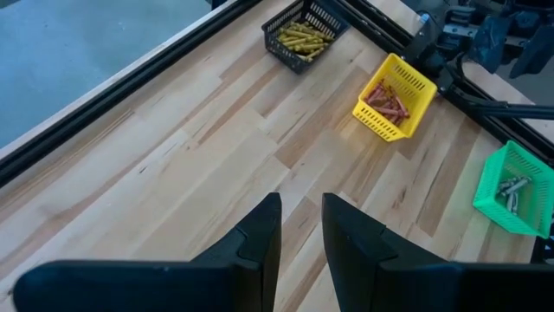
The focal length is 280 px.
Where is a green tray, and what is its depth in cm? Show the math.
Position in the image: (511, 163)
Edges: (507, 231), (529, 153)
Size in pixels = sqrt((529 - 507)^2 + (231 - 153)^2) = 81 px
Physical size: about 16.0 cm
Distance = focal length * physical size / size in pixels = 280 * 16.0 / 81 = 55.3 cm
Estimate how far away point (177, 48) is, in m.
0.488
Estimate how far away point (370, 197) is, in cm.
48.3
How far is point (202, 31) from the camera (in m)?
0.514
